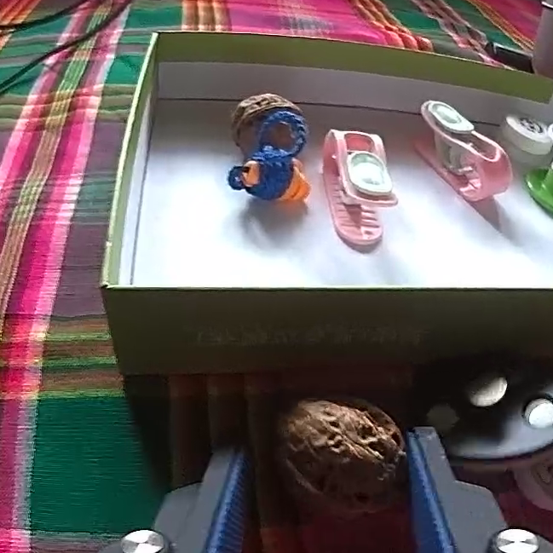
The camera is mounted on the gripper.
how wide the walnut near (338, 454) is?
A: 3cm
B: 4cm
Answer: A
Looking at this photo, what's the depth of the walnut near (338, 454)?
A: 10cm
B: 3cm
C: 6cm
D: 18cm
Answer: A
